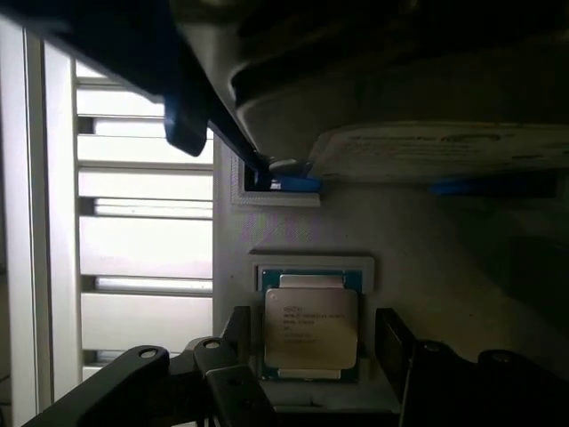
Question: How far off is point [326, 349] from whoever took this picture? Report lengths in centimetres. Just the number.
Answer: 15.7

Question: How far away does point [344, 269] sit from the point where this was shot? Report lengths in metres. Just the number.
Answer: 0.159

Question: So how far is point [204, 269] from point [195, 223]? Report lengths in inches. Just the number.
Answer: 0.9

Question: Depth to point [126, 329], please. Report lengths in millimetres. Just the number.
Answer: 180

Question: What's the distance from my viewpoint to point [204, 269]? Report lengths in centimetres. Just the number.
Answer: 17.6

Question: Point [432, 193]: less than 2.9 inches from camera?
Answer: no

